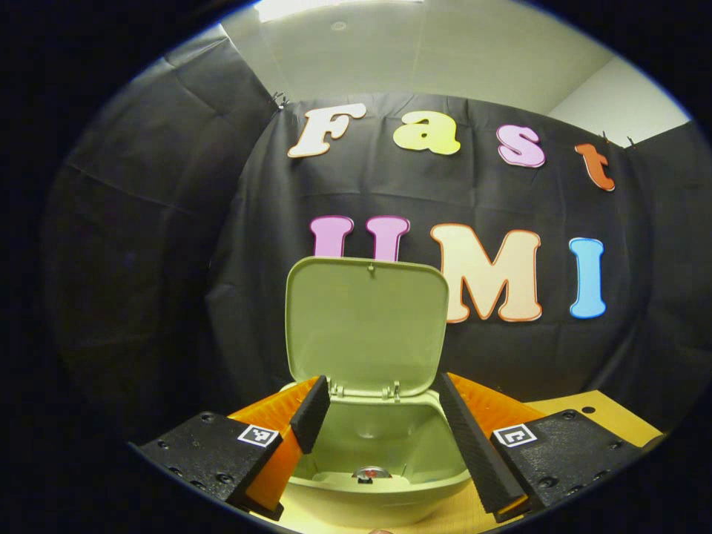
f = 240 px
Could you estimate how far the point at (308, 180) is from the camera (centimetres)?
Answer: about 73.4 cm
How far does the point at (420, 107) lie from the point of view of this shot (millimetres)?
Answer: about 673 mm
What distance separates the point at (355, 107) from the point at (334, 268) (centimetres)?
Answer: about 83.5 cm
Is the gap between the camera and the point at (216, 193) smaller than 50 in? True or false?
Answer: true
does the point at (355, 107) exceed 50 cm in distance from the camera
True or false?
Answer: true
